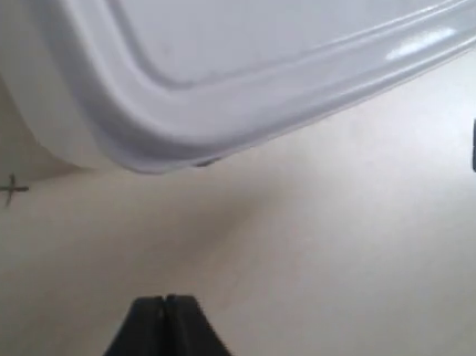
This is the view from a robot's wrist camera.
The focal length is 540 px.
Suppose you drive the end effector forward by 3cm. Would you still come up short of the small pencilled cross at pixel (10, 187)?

Yes.

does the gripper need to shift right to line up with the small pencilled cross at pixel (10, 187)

No.

